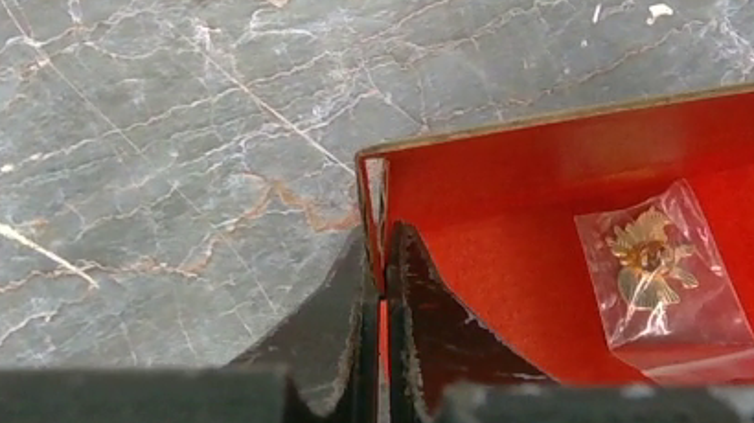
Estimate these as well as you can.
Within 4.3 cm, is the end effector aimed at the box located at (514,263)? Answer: No
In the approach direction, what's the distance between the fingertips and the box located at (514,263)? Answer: 1.3 in
